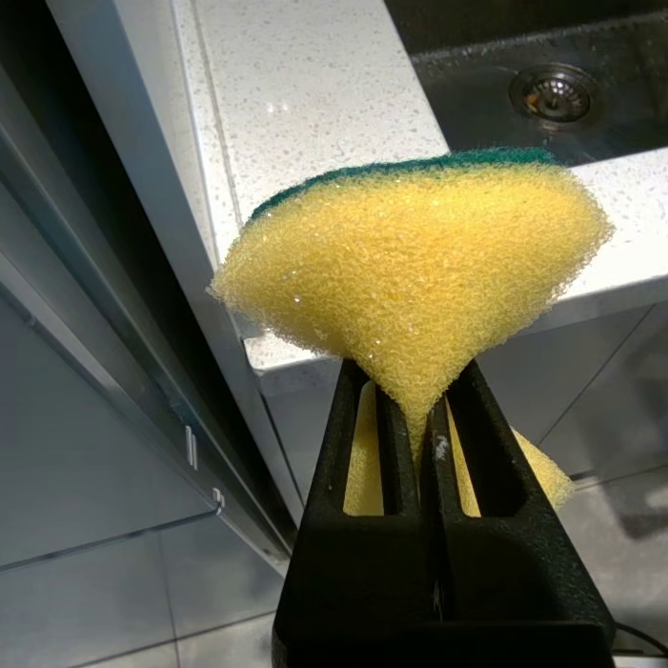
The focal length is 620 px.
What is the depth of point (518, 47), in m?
0.771
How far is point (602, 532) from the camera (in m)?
1.123
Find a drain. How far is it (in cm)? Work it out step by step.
Pixel: (555, 91)
Edges: (511, 97), (599, 97)
Size in the image = 599 - 511 = 88 px
Physical size ≈ 10.8 cm
Distance = focal length × physical size / size in the image = 620 × 10.8 / 88 = 76.1 cm
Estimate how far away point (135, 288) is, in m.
0.278
